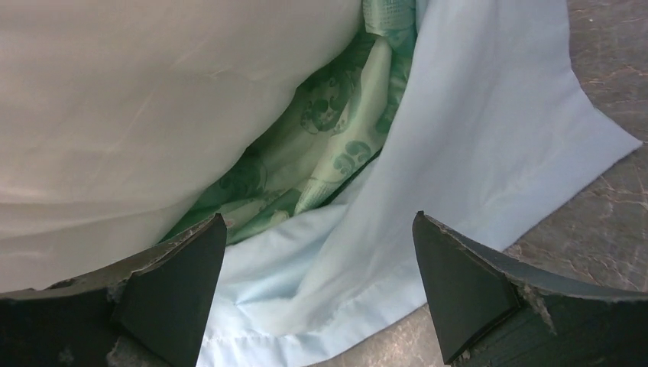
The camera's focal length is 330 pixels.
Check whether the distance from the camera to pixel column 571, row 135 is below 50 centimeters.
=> Yes
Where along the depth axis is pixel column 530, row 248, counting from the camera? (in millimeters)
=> 225 millimeters
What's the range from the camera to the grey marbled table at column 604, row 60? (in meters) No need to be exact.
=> 0.24 meters
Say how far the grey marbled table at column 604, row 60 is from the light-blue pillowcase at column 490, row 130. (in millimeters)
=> 93 millimeters
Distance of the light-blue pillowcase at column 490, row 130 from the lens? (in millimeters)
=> 243 millimeters
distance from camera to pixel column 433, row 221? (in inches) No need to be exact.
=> 5 inches
